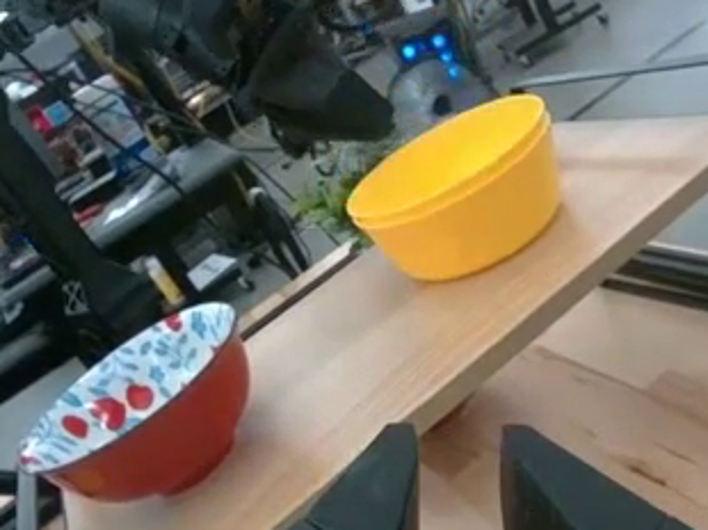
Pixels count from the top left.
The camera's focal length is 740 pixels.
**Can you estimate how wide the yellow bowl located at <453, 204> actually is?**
10.3 centimeters

